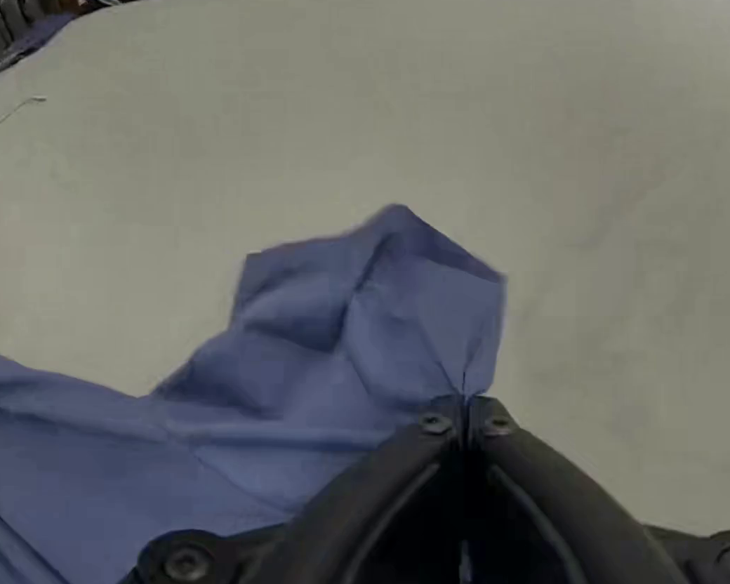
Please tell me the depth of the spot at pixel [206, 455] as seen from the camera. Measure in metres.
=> 0.176
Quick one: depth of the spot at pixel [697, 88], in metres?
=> 0.266
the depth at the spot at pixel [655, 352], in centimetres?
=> 17.7
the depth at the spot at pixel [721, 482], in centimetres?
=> 13.6
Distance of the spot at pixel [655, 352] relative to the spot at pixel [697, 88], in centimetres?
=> 31.2
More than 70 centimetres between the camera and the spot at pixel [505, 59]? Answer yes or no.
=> No.
